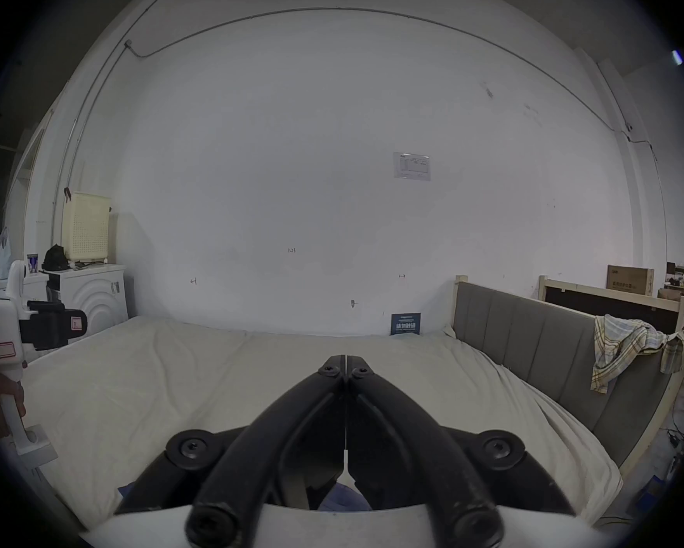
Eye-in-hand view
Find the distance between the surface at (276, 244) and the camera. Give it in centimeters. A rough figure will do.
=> 117 cm.
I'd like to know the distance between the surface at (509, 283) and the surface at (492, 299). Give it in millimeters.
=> 672 mm.
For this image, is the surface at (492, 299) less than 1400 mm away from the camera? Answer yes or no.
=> Yes.
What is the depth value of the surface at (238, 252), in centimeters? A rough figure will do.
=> 117 cm.
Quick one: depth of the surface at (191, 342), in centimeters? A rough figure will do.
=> 88 cm.
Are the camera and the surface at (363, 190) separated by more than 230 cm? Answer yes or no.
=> No.
